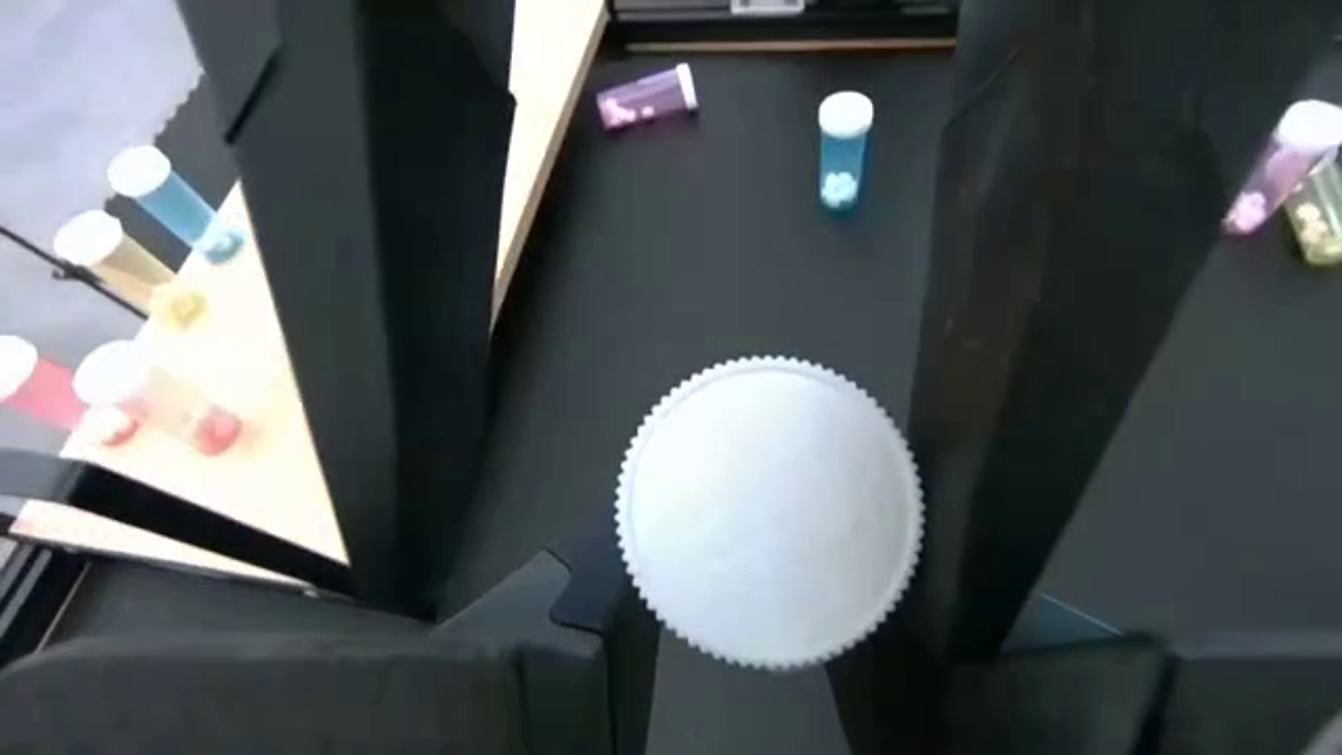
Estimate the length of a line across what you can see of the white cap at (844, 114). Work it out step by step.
True size ≈ 2.7 cm
Opposite edges: (818, 114), (873, 114)
Apparent size = 873 − 818 = 55 px
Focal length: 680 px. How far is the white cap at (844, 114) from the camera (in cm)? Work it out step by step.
Depth = focal length × true size / apparent size = 680 × 2.7 / 55 = 33.4 cm
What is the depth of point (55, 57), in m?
2.28
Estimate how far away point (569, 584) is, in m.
0.07
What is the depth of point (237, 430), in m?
0.32
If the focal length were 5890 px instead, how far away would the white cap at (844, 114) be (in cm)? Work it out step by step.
Depth = focal length × true size / apparent size = 5890 × 2.7 / 55 = 289.1 cm
